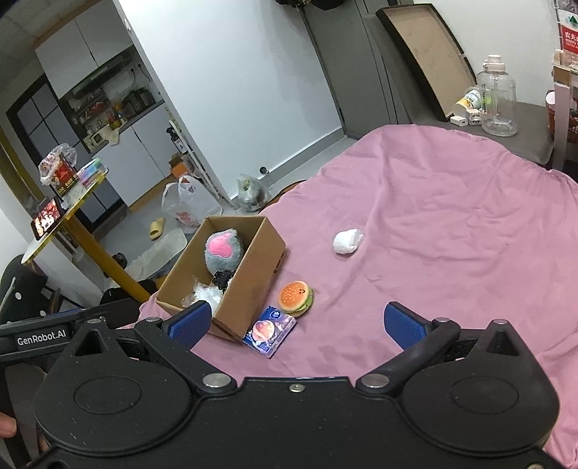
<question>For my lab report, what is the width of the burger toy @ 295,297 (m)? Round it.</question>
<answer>0.05 meters.</answer>
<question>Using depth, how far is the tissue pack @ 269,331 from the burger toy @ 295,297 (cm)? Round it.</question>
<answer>6 centimeters.</answer>
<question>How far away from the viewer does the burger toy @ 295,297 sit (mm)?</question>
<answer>391 millimeters.</answer>
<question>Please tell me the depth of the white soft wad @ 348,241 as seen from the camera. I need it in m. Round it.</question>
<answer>0.42 meters.</answer>
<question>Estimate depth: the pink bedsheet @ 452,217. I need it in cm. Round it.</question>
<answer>40 centimeters.</answer>
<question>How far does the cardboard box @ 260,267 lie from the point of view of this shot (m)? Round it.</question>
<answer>0.42 meters.</answer>
